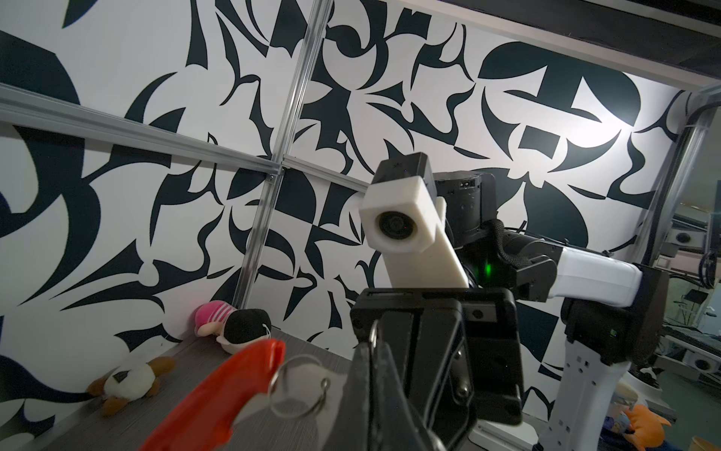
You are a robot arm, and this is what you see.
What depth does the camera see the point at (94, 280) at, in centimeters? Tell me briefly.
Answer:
Looks like 37.9 centimetres.
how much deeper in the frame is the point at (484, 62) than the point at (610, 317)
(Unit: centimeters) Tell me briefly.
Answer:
Approximately 34.2 centimetres.
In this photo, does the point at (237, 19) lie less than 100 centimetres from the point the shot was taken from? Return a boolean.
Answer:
true
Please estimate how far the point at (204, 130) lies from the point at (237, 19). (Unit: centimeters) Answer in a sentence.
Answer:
It comes to 20.3 centimetres.
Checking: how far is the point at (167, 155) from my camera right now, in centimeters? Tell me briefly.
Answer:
Approximately 43.0 centimetres.
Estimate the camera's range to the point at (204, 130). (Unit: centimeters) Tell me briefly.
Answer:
Around 48.3 centimetres.
